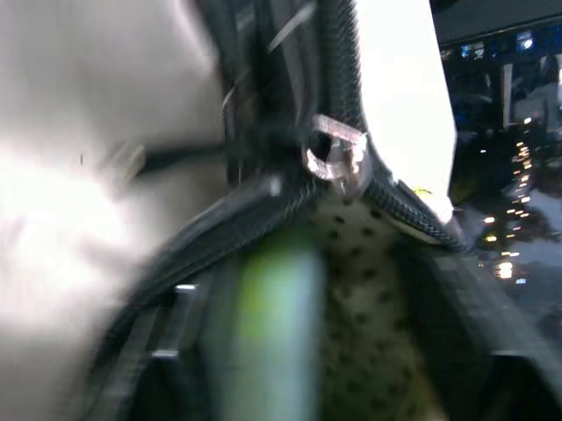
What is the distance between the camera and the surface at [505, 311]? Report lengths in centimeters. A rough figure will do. The camera is 6 centimeters from the surface at [505, 311].
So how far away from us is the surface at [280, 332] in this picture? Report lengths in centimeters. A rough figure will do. Roughly 8 centimeters.
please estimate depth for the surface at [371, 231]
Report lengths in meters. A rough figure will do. Roughly 0.08 meters.
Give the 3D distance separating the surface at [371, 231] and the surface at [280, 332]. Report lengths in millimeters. That's roughly 31 millimeters.
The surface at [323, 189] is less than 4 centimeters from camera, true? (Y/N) N
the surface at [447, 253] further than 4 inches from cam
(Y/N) N
